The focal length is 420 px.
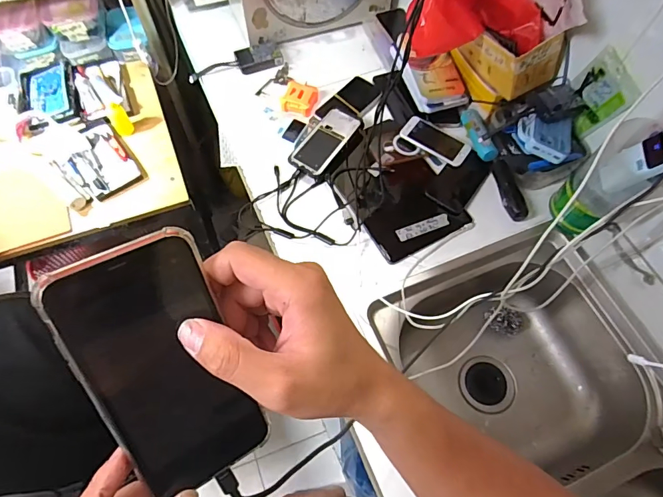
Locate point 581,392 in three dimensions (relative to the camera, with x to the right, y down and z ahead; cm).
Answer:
(44.8, 25.8, 75.0)

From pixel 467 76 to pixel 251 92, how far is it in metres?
0.427

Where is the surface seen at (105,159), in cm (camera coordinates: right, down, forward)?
(-47.8, -18.9, 90.1)

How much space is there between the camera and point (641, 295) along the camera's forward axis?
697 mm

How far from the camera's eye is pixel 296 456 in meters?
1.275

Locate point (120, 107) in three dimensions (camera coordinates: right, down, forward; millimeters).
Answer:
(-446, -298, 899)

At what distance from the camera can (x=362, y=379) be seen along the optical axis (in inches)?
9.68

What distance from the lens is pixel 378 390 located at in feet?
0.827

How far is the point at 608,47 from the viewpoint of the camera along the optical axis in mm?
627

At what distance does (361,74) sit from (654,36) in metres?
0.512

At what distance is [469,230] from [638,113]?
30.0 centimetres

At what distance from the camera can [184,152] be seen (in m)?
1.275

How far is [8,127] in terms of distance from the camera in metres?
0.899

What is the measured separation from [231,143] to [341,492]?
0.990m

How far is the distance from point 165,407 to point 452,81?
77.2 cm

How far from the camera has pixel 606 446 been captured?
2.218ft

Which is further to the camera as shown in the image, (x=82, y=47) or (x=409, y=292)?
(x=82, y=47)

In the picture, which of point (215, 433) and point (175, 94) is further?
point (175, 94)

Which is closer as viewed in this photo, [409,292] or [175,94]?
[409,292]

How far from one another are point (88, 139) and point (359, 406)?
36.05 inches

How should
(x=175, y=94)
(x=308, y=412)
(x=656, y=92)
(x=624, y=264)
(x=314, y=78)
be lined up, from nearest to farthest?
(x=308, y=412) < (x=656, y=92) < (x=624, y=264) < (x=314, y=78) < (x=175, y=94)

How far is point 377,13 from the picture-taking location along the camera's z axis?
3.057ft

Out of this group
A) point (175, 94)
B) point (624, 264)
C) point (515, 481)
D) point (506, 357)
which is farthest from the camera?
point (175, 94)
